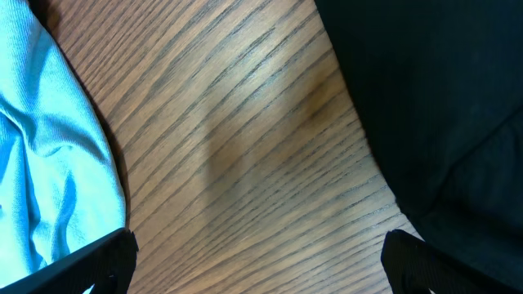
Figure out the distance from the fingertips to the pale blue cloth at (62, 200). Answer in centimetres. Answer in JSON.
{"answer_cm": 16.2}
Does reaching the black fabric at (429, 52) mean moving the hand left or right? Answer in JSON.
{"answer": "right"}
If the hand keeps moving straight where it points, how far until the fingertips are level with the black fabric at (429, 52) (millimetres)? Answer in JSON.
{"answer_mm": 64}
